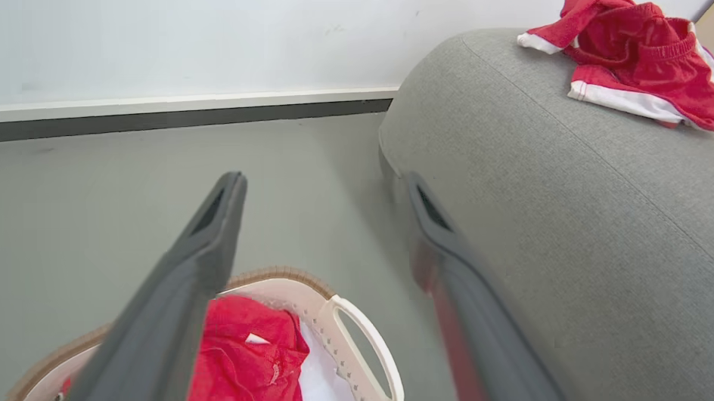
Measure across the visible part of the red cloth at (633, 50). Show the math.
True size ≈ 11.4 cm
Edges: (617, 108), (648, 3)
Size in the image = √((648 − 617)² + (108 − 3)²) = 109 px
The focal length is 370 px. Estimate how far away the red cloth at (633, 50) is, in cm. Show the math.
Distance = focal length × true size ÷ size in the image = 370 × 11.4 ÷ 109 = 38.7 cm
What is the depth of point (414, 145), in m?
0.557
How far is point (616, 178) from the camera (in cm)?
35.8
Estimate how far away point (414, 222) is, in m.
0.091
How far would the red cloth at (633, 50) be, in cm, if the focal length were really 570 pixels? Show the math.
Distance = focal length × true size ÷ size in the image = 570 × 11.4 ÷ 109 = 59.6 cm
